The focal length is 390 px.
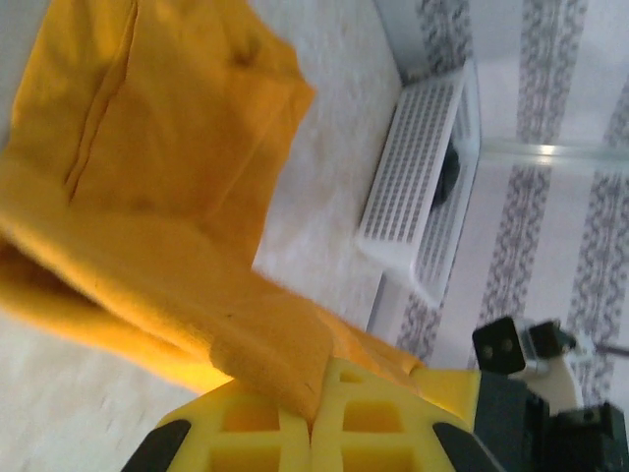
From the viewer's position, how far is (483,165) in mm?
794

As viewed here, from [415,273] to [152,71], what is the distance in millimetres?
378

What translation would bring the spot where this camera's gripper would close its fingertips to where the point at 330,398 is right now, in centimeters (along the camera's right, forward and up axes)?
(0.3, -2.2, 0.5)

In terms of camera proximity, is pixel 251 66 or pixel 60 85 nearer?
pixel 60 85

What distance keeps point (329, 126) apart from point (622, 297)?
22.14 inches

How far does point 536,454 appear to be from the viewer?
0.20 metres

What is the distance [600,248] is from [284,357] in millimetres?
771

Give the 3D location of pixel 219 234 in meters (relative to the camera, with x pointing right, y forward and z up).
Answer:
(-0.069, 0.301, 0.004)

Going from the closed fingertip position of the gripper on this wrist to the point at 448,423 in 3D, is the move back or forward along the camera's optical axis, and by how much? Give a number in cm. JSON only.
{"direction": "back", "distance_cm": 3.1}

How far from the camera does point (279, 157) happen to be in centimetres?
35.1

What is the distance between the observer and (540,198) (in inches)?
28.56

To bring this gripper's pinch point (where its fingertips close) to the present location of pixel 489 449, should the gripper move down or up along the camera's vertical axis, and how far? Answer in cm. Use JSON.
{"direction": "down", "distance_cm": 7.0}

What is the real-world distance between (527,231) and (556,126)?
191 mm

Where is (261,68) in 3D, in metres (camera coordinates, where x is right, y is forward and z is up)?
(-0.037, 0.307, 0.136)

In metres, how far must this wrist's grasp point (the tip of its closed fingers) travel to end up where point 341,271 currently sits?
0.47

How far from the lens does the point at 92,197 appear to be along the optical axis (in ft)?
0.72

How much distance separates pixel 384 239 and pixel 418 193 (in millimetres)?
76

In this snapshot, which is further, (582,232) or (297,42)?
(582,232)

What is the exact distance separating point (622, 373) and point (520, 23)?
0.54 m

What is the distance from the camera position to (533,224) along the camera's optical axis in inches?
28.21

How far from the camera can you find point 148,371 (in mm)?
289

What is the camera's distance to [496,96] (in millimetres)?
649

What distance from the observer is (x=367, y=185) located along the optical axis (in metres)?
0.58

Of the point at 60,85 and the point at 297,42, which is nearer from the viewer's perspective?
the point at 60,85

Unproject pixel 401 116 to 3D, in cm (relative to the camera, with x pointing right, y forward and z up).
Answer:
(14.5, 59.7, 19.0)

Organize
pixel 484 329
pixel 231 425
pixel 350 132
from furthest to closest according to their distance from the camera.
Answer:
pixel 350 132, pixel 484 329, pixel 231 425

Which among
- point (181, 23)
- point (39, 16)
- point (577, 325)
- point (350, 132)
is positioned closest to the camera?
point (39, 16)
